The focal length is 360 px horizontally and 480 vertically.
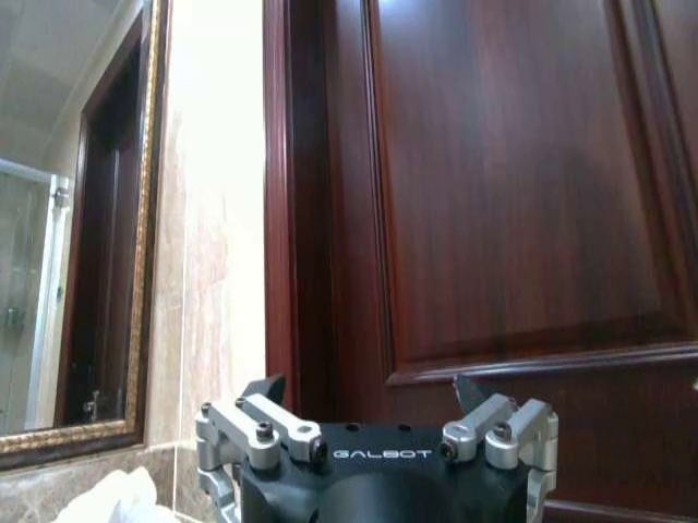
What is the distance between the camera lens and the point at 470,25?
1.987ft

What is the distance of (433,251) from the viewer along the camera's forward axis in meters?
0.597

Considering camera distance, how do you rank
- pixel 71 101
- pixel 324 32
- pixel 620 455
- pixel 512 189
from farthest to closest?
pixel 71 101 > pixel 324 32 > pixel 512 189 > pixel 620 455

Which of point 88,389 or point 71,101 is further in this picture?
point 71,101

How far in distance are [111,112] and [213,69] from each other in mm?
960

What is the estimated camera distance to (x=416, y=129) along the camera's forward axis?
2.126 ft

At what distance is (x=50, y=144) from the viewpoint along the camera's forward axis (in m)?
2.203

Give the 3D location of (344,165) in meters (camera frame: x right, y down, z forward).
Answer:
(-0.019, -0.160, 0.752)

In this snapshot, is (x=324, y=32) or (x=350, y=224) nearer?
(x=350, y=224)

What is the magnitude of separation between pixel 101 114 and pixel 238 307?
1410 mm

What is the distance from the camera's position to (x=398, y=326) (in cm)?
62.1

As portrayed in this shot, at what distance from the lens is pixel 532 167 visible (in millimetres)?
511

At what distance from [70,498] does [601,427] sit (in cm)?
91.6

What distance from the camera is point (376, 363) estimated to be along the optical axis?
2.101 feet

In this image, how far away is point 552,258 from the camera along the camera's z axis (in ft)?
1.574

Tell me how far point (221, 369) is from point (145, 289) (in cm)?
25.5

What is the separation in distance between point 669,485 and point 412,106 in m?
0.542

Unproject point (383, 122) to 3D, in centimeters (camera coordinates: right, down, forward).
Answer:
(6.0, -21.2, 69.8)

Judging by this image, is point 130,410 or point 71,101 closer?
point 130,410

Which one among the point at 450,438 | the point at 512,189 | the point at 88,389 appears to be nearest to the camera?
the point at 450,438

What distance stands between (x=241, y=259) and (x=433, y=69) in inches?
19.64

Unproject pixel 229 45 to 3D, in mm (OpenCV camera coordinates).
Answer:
(-340, -453, 966)

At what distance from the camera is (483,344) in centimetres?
52.4
